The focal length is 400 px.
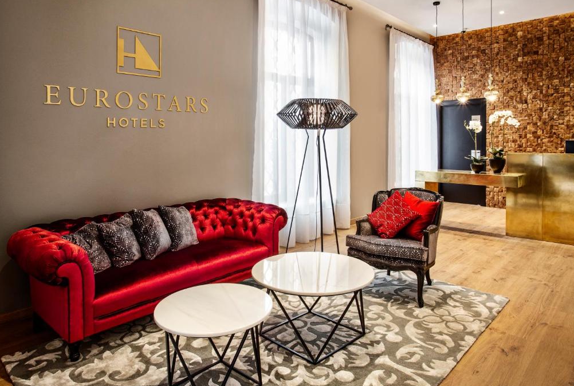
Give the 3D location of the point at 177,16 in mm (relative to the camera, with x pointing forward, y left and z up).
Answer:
(3970, 1078, 1738)

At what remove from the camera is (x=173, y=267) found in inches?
121

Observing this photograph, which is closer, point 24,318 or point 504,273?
point 24,318

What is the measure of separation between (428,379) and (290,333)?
970mm

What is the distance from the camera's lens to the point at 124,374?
7.79ft

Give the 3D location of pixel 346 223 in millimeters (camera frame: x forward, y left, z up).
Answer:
(6122, -909, -456)

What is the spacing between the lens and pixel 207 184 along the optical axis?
14.3 ft

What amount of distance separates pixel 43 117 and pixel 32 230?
0.90 meters

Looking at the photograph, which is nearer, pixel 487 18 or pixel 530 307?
pixel 530 307

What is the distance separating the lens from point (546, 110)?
7.28 meters

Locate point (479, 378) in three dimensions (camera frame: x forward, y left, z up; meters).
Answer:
(2.33, -1.11, -1.07)

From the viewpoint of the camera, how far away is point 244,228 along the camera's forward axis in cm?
392

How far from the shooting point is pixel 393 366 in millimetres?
2443

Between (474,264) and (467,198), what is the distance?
4570 millimetres

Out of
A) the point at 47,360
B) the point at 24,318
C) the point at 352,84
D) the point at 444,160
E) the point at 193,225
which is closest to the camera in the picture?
the point at 47,360

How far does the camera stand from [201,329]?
1949 mm

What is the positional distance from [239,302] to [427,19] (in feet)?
22.6

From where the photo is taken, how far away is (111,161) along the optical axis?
3.58m

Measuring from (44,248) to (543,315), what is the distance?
3618 millimetres

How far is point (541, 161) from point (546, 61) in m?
3.01

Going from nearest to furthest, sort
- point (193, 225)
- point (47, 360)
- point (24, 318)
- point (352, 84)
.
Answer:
1. point (47, 360)
2. point (24, 318)
3. point (193, 225)
4. point (352, 84)

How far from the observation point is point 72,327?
2.49 meters
